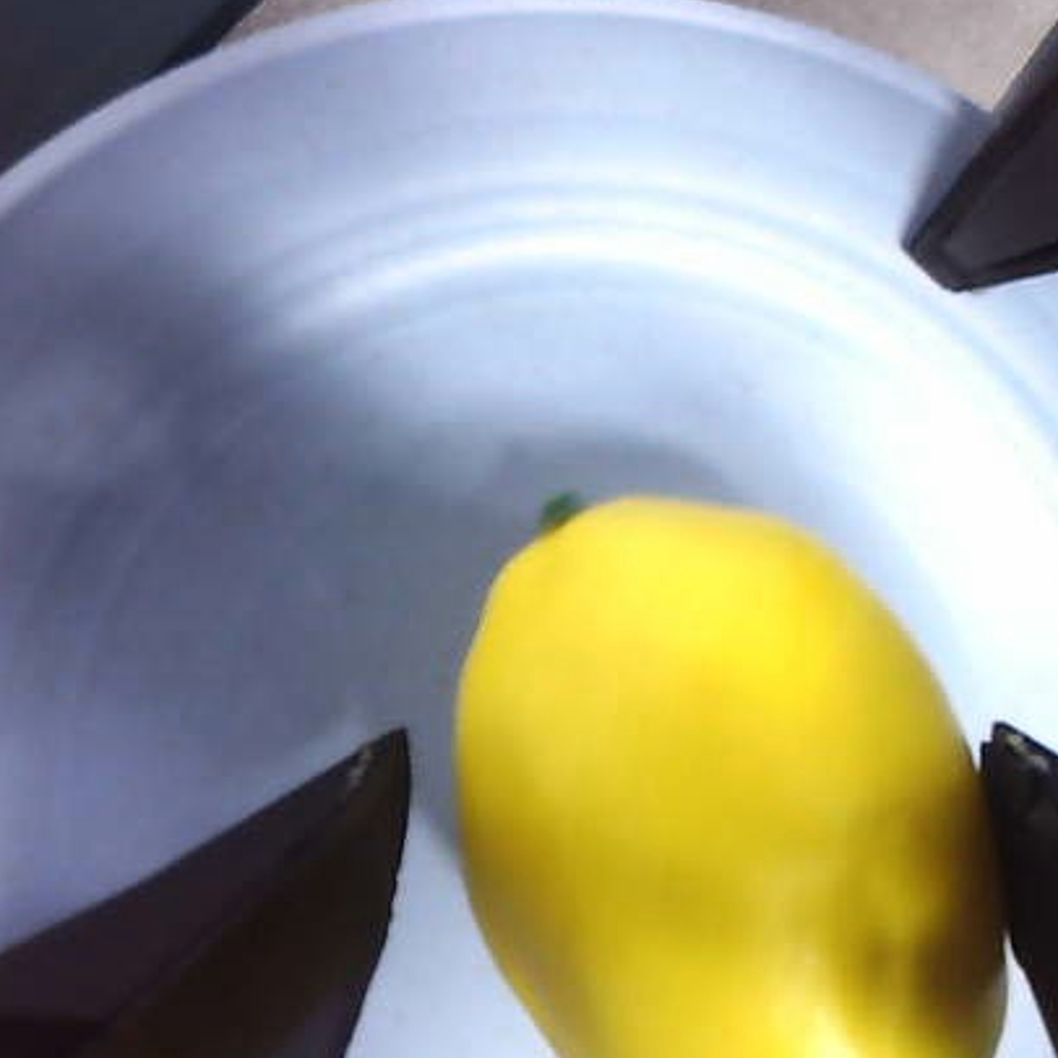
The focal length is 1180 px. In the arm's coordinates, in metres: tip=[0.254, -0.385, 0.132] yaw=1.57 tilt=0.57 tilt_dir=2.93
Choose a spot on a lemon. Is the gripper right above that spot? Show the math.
Lemon: at (736, 889)
Spot straight below the gripper: (699, 767)
Offset right in the picture ≈ 0.001 m
Offset up in the picture ≈ -0.011 m
Picture right, in the arm's axes = (cos(yaw), sin(yaw)) = (cos(1.57), sin(1.57)) = (0.001, 1.000)
Picture up, in the arm's axes = (-sin(yaw), cos(yaw)) = (-1.000, 0.001)
Move = offset right × picture right + offset up × picture up = 0.001 × (0.001, 1.000) + (-0.011) × (-1.000, 0.001) = (0.011, 0.001) m
Goal = tip + move = (0.254, -0.385) + (0.011, 0.001) = (0.265, -0.384) m
Distance to move = √(0.011² + 0.001²) = 0.011 m
Lined up (within 0.02 m)? 0.011 < 0.02, so yes
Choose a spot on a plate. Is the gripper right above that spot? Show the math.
Plate: at (220, 402)
Spot straight below the gripper: (699, 767)
Offset right in the picture ≈ -0.067 m
Offset up in the picture ≈ 0.055 m
Picture right, in the arm's axes = (cos(yaw), sin(yaw)) = (cos(1.57), sin(1.57)) = (0.001, 1.000)
Picture up, in the arm's axes = (-sin(yaw), cos(yaw)) = (-1.000, 0.001)
Move = offset right × picture right + offset up × picture up = -0.067 × (0.001, 1.000) + 0.055 × (-1.000, 0.001) = (-0.055, -0.067) m
Goal = tip + move = (0.254, -0.385) + (-0.055, -0.067) = (0.199, -0.452) m
Distance to move = √((-0.055)² + (-0.067)²) = 0.087 m
Lined up (within 0.02 m)? 0.087 ≥ 0.02, so no
